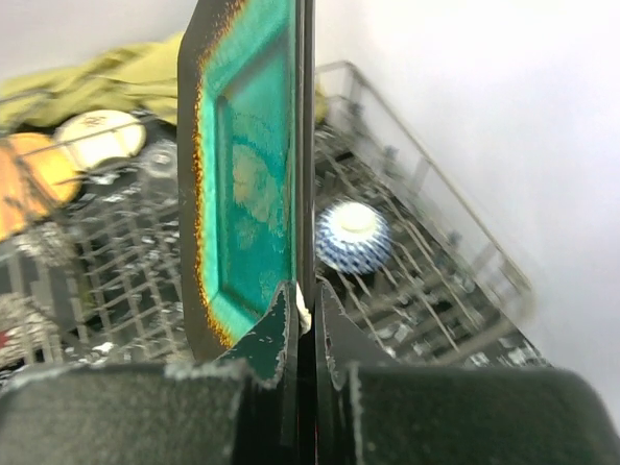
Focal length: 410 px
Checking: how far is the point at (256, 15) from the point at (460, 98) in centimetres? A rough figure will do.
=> around 39 cm
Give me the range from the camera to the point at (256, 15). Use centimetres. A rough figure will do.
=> around 16 cm
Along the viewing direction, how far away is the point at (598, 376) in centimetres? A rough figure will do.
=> around 50 cm
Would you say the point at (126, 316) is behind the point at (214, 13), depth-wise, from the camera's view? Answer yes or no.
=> yes
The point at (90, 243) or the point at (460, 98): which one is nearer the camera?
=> the point at (460, 98)
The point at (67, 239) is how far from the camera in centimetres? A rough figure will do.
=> around 63 cm
